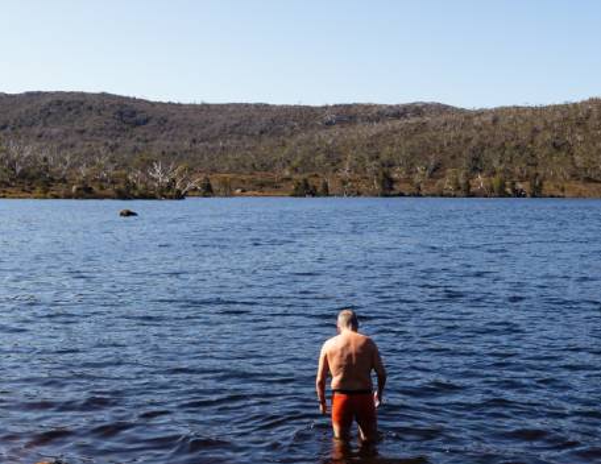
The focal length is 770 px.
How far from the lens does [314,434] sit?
13.0 m

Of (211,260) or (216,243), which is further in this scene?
(216,243)

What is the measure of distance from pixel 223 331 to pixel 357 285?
1121 cm

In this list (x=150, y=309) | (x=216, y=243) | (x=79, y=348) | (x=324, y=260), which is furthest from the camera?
(x=216, y=243)

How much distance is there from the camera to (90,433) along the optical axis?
1340 centimetres

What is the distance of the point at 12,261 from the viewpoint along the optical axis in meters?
42.5

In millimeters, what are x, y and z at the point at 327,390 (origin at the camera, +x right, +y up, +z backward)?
(579, -3234, -15549)

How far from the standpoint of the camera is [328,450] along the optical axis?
40.0ft

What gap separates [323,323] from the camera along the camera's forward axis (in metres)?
23.7

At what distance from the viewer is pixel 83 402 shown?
1530cm

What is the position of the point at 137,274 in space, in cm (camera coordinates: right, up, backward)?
(-739, -207, -3686)

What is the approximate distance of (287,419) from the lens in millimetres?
13905

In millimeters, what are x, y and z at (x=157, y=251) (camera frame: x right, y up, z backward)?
(-8478, -1273, -48190)

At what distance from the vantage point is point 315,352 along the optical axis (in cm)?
1955

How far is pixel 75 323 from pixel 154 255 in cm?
2148

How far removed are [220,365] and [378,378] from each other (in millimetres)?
7054

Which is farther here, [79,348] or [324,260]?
[324,260]

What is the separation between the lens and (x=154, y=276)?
1426 inches

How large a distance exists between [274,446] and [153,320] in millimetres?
12920

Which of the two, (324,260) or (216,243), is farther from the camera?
(216,243)

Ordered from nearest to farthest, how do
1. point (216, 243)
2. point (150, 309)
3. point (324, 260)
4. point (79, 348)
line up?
point (79, 348) → point (150, 309) → point (324, 260) → point (216, 243)

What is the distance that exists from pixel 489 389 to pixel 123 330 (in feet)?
38.4

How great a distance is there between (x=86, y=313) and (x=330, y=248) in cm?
2484
